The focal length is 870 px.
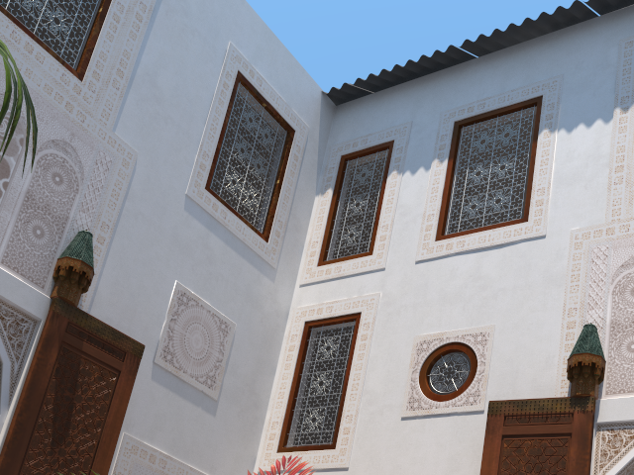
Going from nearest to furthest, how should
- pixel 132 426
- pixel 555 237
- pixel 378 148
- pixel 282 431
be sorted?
1. pixel 132 426
2. pixel 555 237
3. pixel 282 431
4. pixel 378 148

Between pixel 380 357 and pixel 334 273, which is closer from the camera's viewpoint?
pixel 380 357

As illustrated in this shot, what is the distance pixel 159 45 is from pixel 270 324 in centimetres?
185

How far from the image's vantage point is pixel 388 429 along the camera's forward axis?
5.06m

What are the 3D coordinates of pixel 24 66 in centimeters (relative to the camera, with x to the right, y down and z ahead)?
(-149, -84, 481)

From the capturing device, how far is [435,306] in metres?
5.39

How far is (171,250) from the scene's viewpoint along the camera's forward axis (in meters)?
5.37

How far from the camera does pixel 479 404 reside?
4.78 m

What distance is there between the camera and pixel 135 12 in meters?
5.55

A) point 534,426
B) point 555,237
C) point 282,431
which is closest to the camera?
point 534,426

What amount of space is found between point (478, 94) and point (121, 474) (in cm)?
350

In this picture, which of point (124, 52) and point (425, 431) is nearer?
point (425, 431)

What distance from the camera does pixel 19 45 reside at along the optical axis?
15.8ft

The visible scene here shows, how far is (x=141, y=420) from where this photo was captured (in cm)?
488

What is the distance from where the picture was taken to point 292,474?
4.47 m

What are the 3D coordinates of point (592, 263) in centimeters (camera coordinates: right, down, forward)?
(154, 14, 486)

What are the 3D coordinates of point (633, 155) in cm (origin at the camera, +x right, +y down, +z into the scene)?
(182, -46, 512)

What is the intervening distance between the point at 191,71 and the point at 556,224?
97.5 inches

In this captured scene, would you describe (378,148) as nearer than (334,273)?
No

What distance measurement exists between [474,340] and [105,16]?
2.80 meters

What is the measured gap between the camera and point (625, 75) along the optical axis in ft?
18.0

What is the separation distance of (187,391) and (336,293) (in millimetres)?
1311

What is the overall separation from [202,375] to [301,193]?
1.78m
